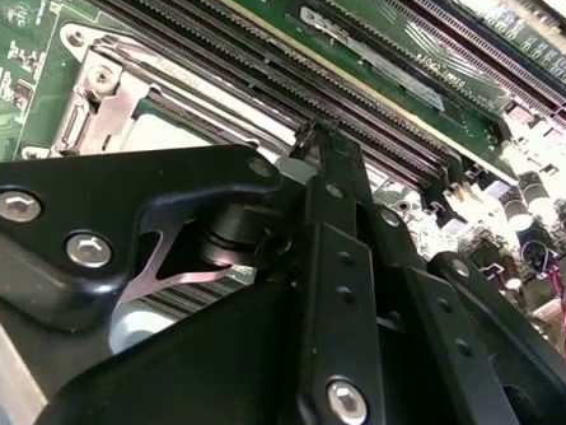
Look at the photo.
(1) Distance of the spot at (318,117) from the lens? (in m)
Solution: about 0.161 m
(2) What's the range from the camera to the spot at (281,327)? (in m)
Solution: about 0.082 m
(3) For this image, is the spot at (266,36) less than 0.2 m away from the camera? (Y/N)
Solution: Y
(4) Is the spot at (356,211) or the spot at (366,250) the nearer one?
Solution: the spot at (366,250)
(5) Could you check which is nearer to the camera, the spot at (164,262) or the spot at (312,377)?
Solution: the spot at (312,377)
